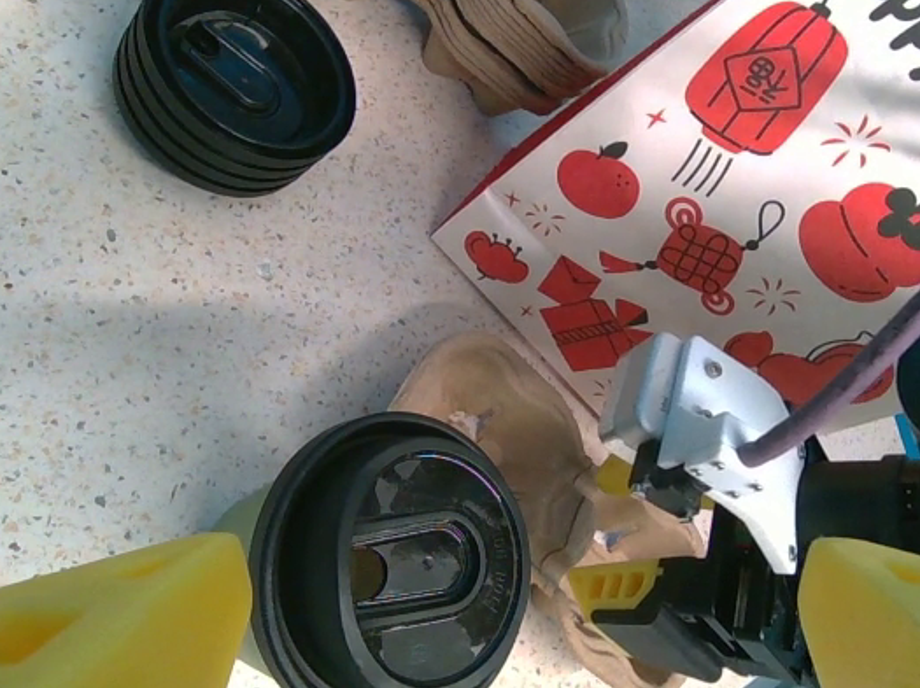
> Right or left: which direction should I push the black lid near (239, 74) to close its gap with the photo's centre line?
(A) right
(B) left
(A)
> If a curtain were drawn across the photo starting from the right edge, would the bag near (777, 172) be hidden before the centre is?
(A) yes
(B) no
(A)
